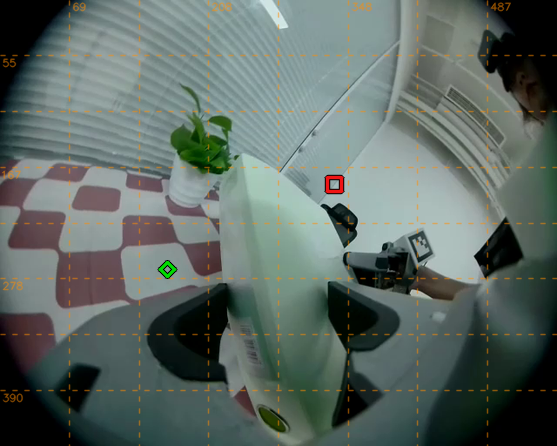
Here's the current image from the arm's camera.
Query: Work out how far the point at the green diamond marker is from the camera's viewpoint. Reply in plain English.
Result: In this image, the depth of the point at the green diamond marker is roughly 140 mm.
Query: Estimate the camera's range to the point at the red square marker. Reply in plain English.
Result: The photo places the point at the red square marker at a depth of 1590 mm.
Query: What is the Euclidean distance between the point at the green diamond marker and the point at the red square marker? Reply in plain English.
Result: A straight line from the point at the green diamond marker to the point at the red square marker would be 1777 mm long.
